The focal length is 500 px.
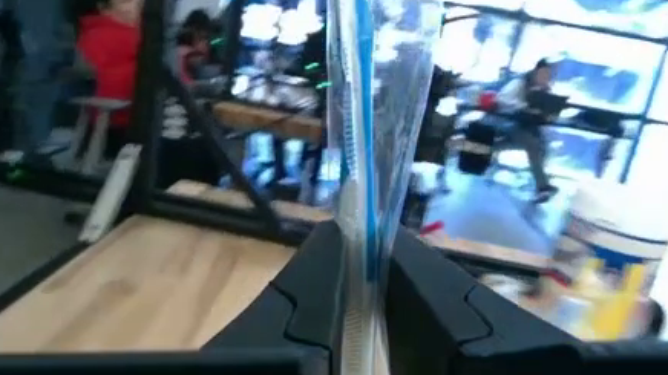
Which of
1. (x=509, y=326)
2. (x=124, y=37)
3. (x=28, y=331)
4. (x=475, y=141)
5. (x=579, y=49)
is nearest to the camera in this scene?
(x=509, y=326)

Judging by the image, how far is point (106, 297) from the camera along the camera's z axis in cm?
53.3

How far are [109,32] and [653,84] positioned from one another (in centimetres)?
407.1

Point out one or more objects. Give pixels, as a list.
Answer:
- wrapped toothbrush [371, 74]

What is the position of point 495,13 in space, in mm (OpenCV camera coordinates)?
(1322, -1435, 4049)

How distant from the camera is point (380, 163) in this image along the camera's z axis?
0.337 feet

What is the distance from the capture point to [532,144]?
421.5 cm

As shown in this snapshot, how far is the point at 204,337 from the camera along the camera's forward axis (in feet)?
1.660

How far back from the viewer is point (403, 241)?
95mm

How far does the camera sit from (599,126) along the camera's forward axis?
412.7 centimetres

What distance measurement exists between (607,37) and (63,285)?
14.620 feet

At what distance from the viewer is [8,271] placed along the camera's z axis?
0.543 meters

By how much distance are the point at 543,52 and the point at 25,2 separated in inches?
150.40

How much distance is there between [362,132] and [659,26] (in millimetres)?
4808

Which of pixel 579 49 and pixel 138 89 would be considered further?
pixel 579 49

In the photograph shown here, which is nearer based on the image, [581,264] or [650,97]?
[581,264]

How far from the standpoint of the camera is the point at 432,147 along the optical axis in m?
0.543

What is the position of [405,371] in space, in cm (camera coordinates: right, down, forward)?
(1.2, 3.0, 8.4)
